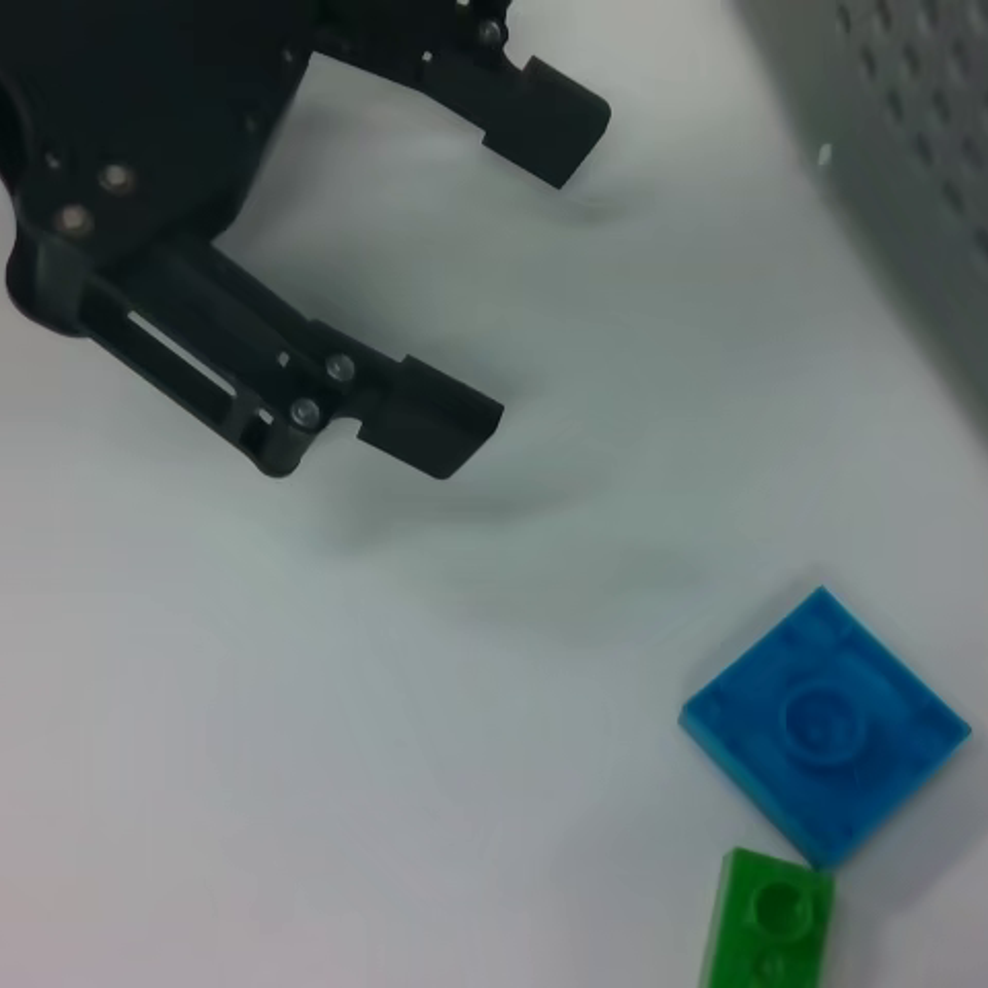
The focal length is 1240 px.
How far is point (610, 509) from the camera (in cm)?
22.4
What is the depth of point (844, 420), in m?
0.23
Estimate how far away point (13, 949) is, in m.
0.20
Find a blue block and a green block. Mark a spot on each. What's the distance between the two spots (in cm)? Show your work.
Blue block: at (816, 721), depth ≈ 20.1 cm
Green block: at (774, 904), depth ≈ 19.0 cm
Gap in the image plane ≈ 2.7 cm
Depth gap = 20.1 − 19.0 = 1.1 cm
Straight-line distance = √(gap in the image plane² + depth gap²) = √(2.7² + 1.1²) = 2.9 cm
